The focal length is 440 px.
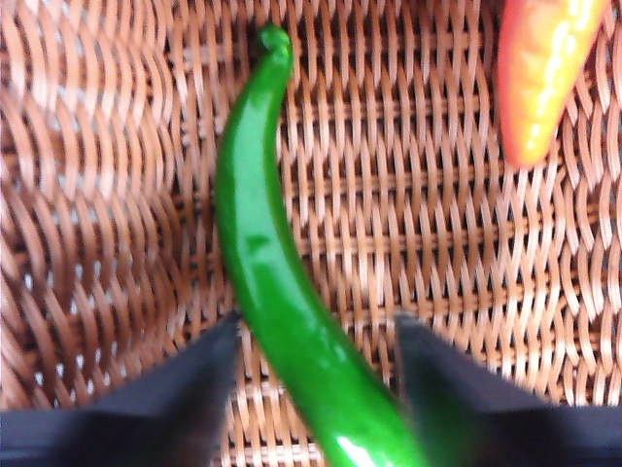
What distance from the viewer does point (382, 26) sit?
0.501 ft

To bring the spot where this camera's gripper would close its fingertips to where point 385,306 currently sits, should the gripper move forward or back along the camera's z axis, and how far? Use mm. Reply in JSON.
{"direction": "forward", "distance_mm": 33}

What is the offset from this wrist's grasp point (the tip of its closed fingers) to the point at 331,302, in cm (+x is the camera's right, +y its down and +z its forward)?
(0.4, -0.6, 3.3)

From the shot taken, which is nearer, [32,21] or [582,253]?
[32,21]

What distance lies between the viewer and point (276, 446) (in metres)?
0.16

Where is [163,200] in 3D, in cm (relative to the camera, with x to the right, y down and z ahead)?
(-5.1, -1.1, 14.7)

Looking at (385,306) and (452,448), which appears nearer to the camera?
(452,448)

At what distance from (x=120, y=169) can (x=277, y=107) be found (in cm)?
5.1

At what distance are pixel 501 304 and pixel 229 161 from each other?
10.6 centimetres

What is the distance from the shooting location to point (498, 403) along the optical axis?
3.13 inches

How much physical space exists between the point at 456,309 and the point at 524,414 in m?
0.10

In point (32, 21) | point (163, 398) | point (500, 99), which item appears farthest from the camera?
point (500, 99)

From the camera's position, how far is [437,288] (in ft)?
0.51

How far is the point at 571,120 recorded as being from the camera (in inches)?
6.00

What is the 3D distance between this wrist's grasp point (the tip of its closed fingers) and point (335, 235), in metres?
0.04

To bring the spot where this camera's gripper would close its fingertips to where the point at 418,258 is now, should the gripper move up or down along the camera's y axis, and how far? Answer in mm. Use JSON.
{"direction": "up", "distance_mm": 21}

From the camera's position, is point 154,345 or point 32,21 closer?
point 32,21

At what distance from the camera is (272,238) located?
0.12 meters

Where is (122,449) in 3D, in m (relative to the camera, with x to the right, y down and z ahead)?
(-0.028, 0.031, 0.065)

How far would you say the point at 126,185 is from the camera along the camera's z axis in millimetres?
133

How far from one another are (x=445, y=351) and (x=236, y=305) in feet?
0.25

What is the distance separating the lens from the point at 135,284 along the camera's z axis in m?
0.14

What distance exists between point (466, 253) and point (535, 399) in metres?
0.08

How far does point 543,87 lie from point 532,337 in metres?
0.09

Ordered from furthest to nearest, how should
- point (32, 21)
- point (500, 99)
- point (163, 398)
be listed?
1. point (500, 99)
2. point (32, 21)
3. point (163, 398)

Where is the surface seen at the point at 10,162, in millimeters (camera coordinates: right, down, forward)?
(-72, -17, 104)

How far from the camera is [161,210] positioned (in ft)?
0.48
